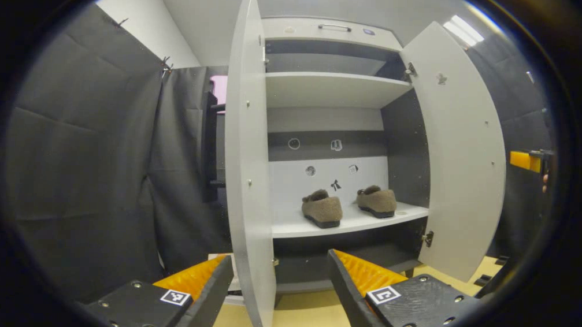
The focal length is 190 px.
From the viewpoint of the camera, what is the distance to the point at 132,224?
61.5 centimetres

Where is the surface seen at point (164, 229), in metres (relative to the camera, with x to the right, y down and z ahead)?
(-0.707, 0.430, 0.807)

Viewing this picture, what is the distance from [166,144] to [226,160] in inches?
38.98

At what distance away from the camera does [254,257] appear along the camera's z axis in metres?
0.185

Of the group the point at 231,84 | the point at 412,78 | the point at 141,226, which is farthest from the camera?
the point at 141,226

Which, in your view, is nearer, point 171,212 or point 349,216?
point 349,216

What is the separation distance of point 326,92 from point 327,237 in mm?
657

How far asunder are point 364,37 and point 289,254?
99.4 centimetres

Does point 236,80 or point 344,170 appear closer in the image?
point 236,80

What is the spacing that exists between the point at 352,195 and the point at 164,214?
3.202ft

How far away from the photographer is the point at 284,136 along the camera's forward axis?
725 millimetres

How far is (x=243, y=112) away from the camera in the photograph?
0.179 metres

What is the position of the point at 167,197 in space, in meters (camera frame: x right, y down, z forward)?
(-0.673, 0.216, 0.841)

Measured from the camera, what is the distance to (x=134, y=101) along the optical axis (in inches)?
27.88

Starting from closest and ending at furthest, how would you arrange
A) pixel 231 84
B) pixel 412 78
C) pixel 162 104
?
pixel 231 84, pixel 412 78, pixel 162 104

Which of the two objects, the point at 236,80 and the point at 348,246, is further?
the point at 348,246

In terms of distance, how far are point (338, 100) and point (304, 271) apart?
74.3cm

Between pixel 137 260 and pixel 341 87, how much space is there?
126.1cm

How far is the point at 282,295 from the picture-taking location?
47.1 centimetres

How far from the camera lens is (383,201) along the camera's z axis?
451 millimetres

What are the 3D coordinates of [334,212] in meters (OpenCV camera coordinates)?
(0.109, 0.135, 0.431)

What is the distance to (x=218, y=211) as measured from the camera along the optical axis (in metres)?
0.902

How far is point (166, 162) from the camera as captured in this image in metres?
0.872
